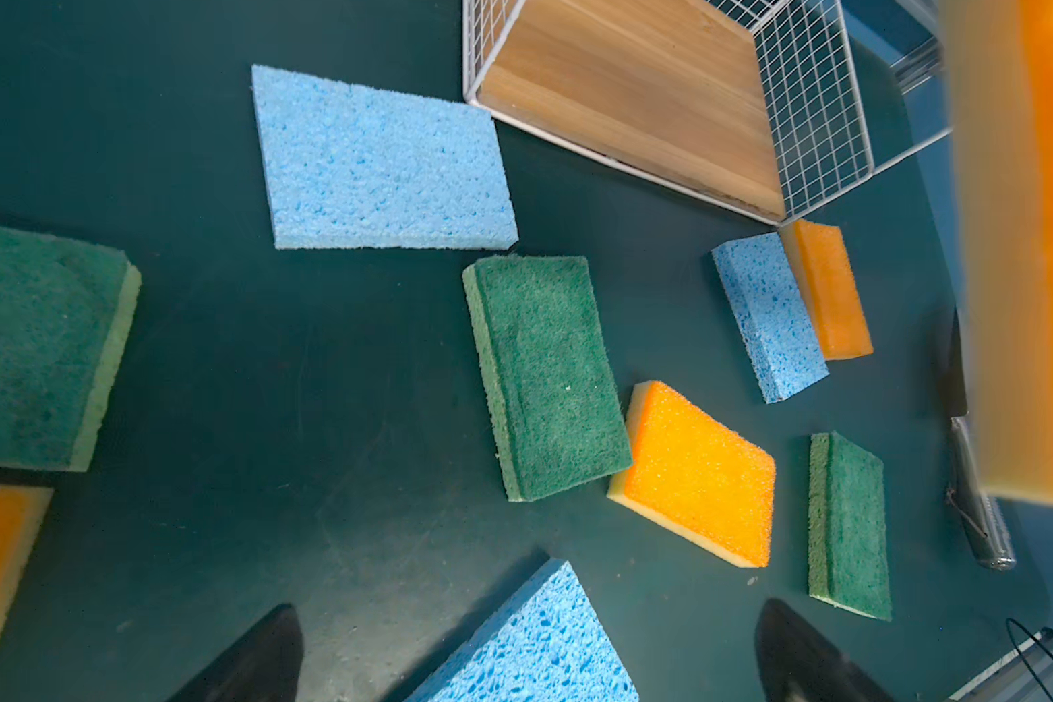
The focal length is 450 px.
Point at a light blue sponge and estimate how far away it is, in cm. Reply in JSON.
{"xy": [777, 331], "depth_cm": 34.3}
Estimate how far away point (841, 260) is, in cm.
40.6
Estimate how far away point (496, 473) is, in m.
0.23
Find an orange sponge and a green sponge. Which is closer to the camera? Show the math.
Orange sponge: at (696, 483), depth ≈ 26.3 cm
Green sponge: at (530, 297), depth ≈ 23.0 cm
Depths: 23.0 < 26.3
Closer: green sponge
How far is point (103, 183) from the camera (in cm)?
17.3
